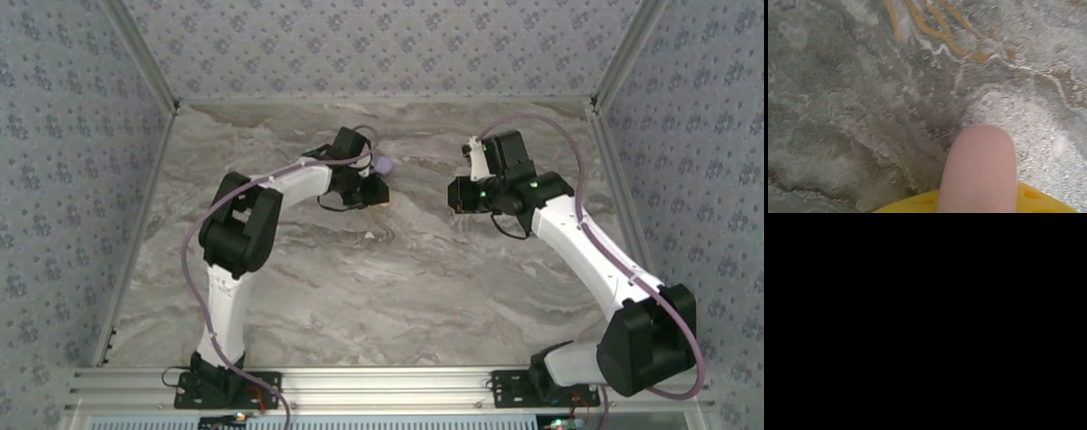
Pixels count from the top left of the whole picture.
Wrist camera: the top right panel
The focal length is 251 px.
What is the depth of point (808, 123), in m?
0.08
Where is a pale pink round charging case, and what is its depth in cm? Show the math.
Pixel: (978, 165)
Edges: (940, 187), (1016, 197)
Span in pixels = √((1016 − 940)² + (197 − 187)²) = 77 px
Real span ≈ 2.0 cm
Distance from the camera = focal length × real span / span in pixels = 251 × 2.0 / 77 = 6.5 cm
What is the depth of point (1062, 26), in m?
0.13
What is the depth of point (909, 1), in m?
0.09
